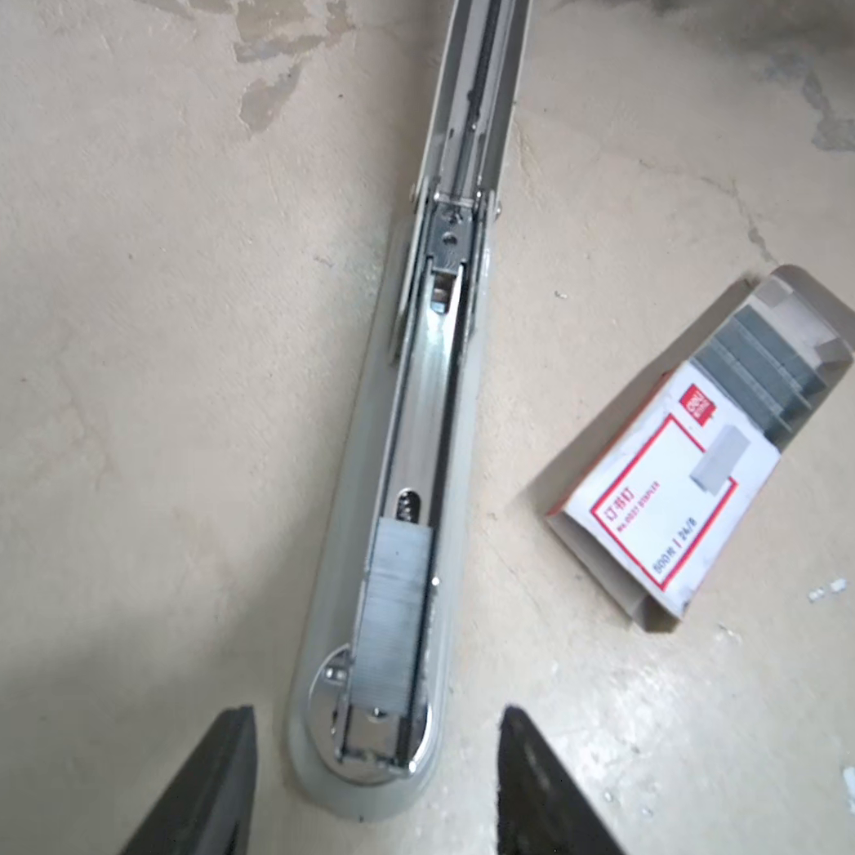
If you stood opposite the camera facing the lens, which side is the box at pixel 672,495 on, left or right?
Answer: Left
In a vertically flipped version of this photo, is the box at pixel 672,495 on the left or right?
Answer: Right
